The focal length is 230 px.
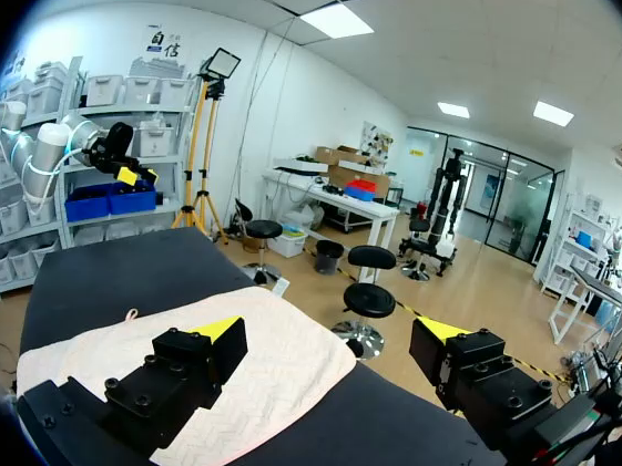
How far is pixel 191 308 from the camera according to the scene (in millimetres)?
443

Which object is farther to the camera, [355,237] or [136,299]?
[355,237]

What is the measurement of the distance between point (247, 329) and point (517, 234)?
5164mm

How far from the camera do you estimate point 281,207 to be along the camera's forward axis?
2.936 meters

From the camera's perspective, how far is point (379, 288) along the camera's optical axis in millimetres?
1369

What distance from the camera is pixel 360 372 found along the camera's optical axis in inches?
14.07

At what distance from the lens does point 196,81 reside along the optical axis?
1558 millimetres

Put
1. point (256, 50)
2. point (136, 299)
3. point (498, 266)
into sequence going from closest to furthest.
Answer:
point (136, 299) < point (256, 50) < point (498, 266)

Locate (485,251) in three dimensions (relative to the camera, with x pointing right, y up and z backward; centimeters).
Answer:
(328.2, -33.3, -352.3)

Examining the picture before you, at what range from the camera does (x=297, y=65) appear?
242.1 cm

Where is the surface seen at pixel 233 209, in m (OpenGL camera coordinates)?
(-0.907, 0.274, -2.615)

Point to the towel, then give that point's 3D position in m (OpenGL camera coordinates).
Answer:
(287,361), at (-0.044, -0.222, -0.362)

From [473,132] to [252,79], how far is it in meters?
4.242

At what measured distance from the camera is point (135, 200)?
53.32 inches

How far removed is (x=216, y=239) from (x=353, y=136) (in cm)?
265.0

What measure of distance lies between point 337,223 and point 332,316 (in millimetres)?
1835

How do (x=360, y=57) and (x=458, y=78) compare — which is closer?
(x=458, y=78)

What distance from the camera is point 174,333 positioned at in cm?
7.5
